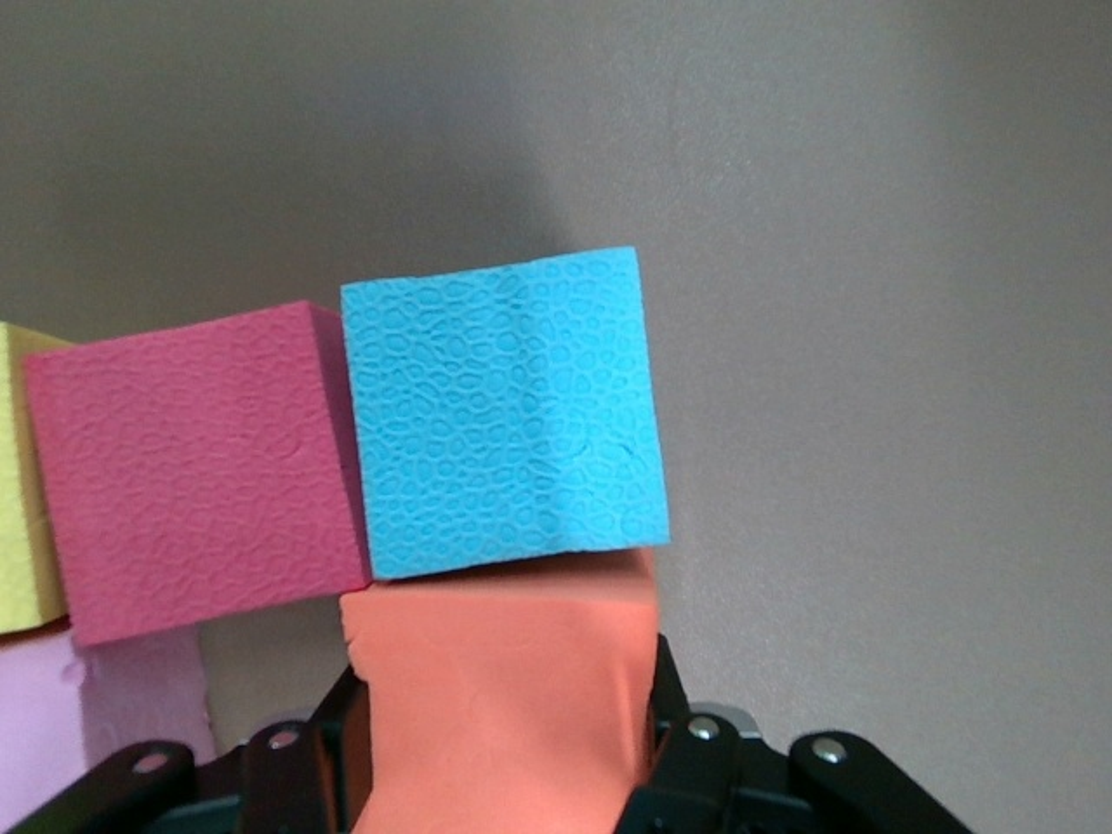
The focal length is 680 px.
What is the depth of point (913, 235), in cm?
19.4
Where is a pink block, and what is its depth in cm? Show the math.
Location: (198, 443)
Edge pixels: (49, 502), (353, 441)
Apparent span = √((353 - 49)² + (502 - 441)²) = 310 px
True span ≈ 6.1 cm
Distance = focal length · true span / apparent span = 680 · 6.1 / 310 = 13.4 cm
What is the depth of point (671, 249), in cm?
19.5
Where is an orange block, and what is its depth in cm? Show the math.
Location: (508, 673)
Edge pixels: (372, 706), (651, 689)
Apparent span = √((651 - 372)² + (706 - 689)²) = 280 px
True span ≈ 5.3 cm
Distance = focal length · true span / apparent span = 680 · 5.3 / 280 = 12.9 cm
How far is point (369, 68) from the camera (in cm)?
19.6
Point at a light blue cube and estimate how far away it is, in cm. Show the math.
Location: (504, 386)
Edge pixels: (357, 432), (650, 395)
Apparent span = √((650 - 357)² + (432 - 395)²) = 295 px
True span ≈ 5.7 cm
Distance = focal length · true span / apparent span = 680 · 5.7 / 295 = 13.1 cm
